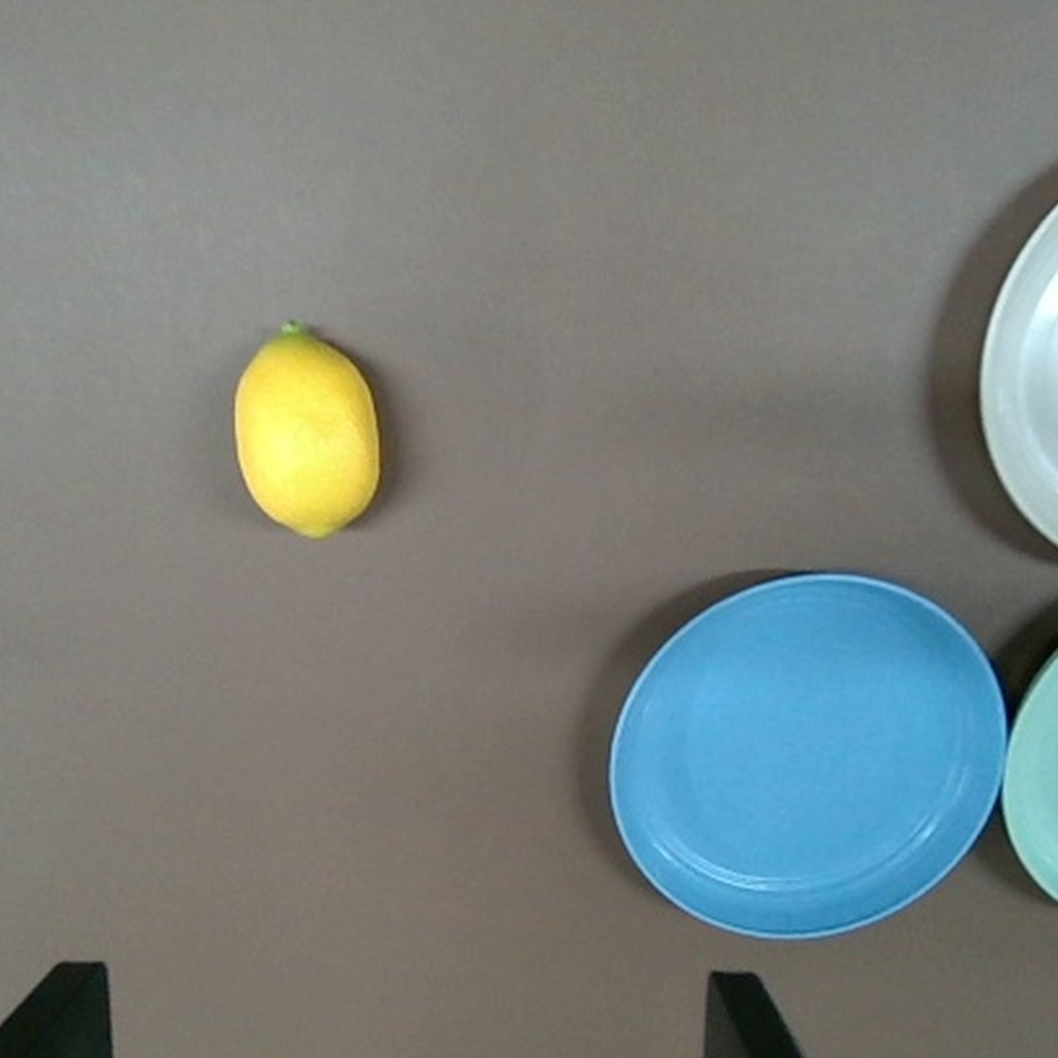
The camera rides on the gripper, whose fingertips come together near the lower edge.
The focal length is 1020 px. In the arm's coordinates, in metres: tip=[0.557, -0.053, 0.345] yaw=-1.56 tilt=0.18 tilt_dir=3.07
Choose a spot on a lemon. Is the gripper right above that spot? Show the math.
Lemon: at (304, 419)
Going straight down, the gripper lands at: (460, 576)
Gap right in the image ≈ -0.062 m
Gap up in the image ≈ 0.081 m
Image right, in the arm's axes = (cos(yaw), sin(yaw)) = (cos(-1.56), sin(-1.56)) = (0.011, -1.000)
Image up, in the arm's axes = (-sin(yaw), cos(yaw)) = (1.000, 0.011)
Move = gap right · image right + gap up · image up = -0.062 · (0.011, -1.000) + 0.081 · (1.000, 0.011) = (0.080, 0.063) m
Target = tip + move = (0.557, -0.053) + (0.080, 0.063) = (0.637, 0.010) m
Length of the move = √(0.080² + 0.063²) = 0.102 m
Lined up (within 0.02 m)? 0.102 ≥ 0.02, so no
